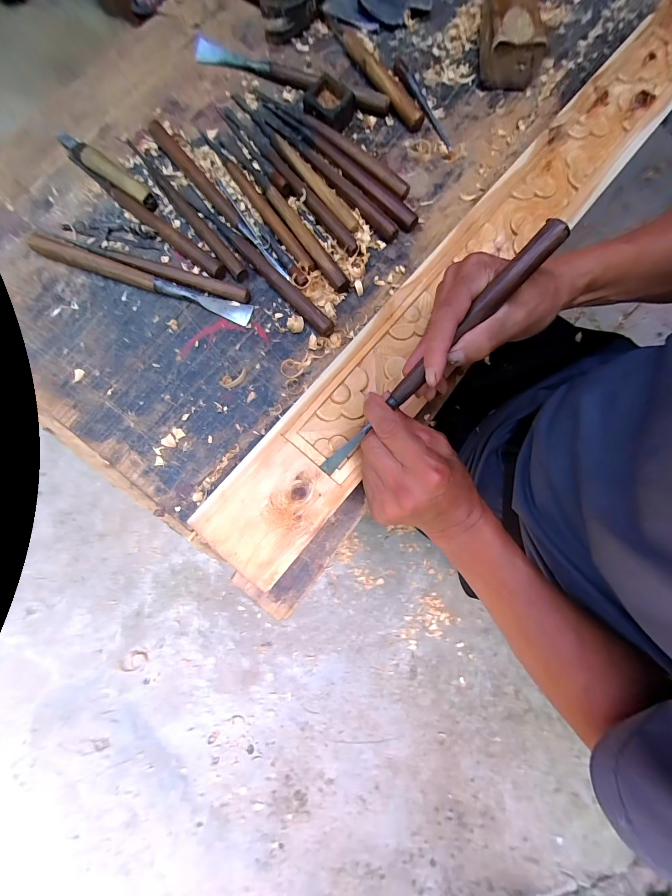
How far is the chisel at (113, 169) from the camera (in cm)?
37.9
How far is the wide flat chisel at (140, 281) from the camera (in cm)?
36.1
